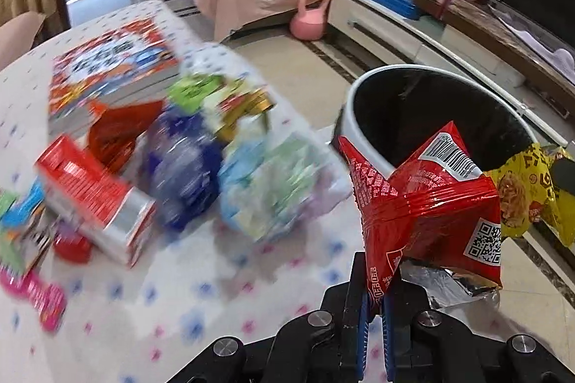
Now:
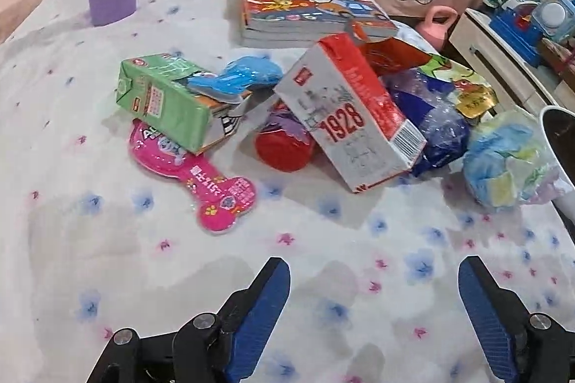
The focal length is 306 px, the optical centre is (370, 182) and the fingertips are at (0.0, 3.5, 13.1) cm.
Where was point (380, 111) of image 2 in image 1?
[100, 197]
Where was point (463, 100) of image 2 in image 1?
[226, 121]
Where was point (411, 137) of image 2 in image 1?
[131, 210]
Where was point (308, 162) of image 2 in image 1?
[91, 253]
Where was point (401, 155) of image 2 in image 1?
[118, 236]
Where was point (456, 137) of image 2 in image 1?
[198, 178]
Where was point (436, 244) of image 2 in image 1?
[206, 299]
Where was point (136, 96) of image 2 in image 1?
out of view
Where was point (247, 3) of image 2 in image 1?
[50, 104]
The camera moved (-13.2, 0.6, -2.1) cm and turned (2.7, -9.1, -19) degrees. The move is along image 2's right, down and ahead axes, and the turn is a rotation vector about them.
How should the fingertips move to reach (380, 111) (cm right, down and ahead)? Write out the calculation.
Same point in image 1: (100, 197)
Lens distortion: too large to triangulate
Depth by eye ≈ 16.1 cm
Right of the camera = (x − centre x) × depth ÷ focal length = (380 − 370) × 16.1 ÷ 306 = 0.5 cm
Down from the camera = (y − centre y) × depth ÷ focal length = (111 − 182) × 16.1 ÷ 306 = -3.7 cm
From the fingertips = (right, down, depth) − fingertips = (0.5, -3.7, 16.1) − (0.0, 3.5, 13.1) = (0.5, -7.2, 3.0) cm
Is that point where the fingertips would close? no
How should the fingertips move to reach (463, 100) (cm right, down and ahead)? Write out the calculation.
Same point in image 1: (226, 121)
Lens distortion: too large to triangulate
Depth by eye ≈ 24.4 cm
Right of the camera ≈ 7.8 cm
Down from the camera ≈ -7.0 cm
From the fingertips = (right, down, depth) − fingertips = (7.8, -7.0, 24.4) − (0.0, 3.5, 13.1) = (7.8, -10.5, 11.3) cm
Is that point where the fingertips would close? no
